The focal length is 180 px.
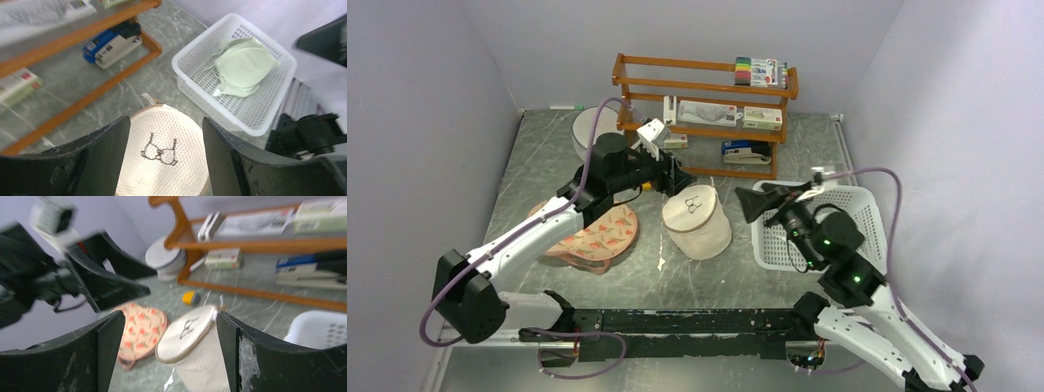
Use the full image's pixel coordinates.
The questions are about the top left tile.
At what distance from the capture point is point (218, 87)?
0.521m

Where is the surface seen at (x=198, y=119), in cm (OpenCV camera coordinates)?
(6.9, 5.3, 47.0)

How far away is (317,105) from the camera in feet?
2.072

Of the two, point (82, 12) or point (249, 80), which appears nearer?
point (82, 12)

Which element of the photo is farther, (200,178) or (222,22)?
(222,22)

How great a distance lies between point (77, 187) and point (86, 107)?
37.4 cm

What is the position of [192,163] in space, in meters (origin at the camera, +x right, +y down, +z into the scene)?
(0.028, 0.091, 0.248)

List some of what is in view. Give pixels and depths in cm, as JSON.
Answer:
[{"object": "pale green bra", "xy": [245, 67], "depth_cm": 51.3}]

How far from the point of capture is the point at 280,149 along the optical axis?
1.570 feet

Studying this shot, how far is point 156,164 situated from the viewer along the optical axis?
10.08 inches

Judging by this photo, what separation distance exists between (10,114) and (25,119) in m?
0.029

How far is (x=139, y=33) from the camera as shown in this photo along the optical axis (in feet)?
1.587

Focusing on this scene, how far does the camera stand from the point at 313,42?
0.191 meters

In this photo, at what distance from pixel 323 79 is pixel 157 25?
606 millimetres

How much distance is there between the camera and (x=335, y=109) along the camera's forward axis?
2.106 feet

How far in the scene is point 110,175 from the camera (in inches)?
4.11

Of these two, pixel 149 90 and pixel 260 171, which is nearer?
pixel 260 171

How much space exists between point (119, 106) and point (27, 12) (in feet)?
0.790
